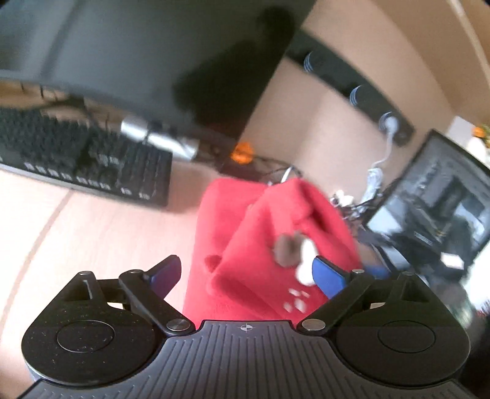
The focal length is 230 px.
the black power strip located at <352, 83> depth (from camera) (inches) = 17.8
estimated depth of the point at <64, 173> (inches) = 9.3
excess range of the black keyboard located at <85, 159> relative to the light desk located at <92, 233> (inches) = 1.8
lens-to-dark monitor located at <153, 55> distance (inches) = 11.4
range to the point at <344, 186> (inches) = 25.6
